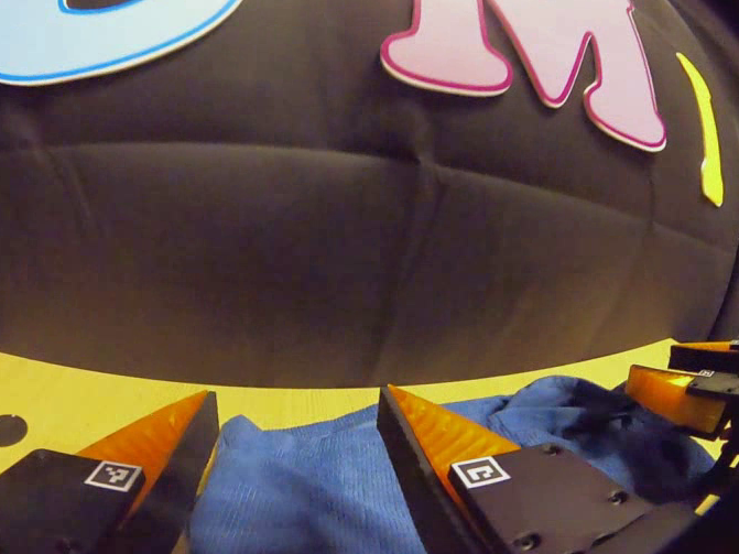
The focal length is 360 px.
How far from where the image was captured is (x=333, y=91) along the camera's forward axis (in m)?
0.22

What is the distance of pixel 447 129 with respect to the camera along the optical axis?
24.3 cm

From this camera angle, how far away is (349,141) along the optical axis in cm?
23.8

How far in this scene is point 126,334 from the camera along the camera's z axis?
0.26 metres

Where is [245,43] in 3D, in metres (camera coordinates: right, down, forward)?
(-0.074, -0.184, 0.180)

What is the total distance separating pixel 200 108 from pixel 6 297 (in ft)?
0.95

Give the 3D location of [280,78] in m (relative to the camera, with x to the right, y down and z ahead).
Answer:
(-0.053, -0.156, 0.201)

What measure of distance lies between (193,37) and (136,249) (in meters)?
0.19

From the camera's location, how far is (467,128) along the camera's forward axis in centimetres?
24.2

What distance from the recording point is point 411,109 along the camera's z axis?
23.6 cm

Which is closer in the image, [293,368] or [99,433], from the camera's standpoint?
[99,433]

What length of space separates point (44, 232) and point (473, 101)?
36.8 cm

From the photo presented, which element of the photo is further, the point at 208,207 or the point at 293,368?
the point at 293,368

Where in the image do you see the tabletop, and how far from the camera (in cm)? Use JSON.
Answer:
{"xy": [49, 402], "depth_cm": 21.1}

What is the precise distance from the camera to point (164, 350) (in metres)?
0.28

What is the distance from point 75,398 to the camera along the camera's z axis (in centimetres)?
23.1

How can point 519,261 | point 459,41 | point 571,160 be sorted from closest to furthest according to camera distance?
point 459,41, point 571,160, point 519,261

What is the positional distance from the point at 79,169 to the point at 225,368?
0.793 feet

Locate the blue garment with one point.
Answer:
(303, 517)
